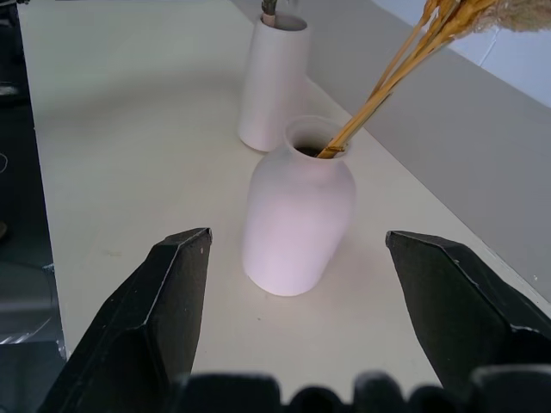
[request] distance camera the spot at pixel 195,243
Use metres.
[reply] 0.087
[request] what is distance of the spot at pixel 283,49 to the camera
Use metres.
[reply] 0.328
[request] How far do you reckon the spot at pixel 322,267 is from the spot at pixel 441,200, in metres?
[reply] 0.233
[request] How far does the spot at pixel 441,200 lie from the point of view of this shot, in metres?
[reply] 0.424
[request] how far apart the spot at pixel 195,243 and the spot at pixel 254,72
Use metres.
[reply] 0.302
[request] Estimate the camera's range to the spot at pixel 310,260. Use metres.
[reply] 0.256
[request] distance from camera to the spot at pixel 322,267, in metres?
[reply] 0.277
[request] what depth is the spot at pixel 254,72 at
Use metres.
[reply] 0.350
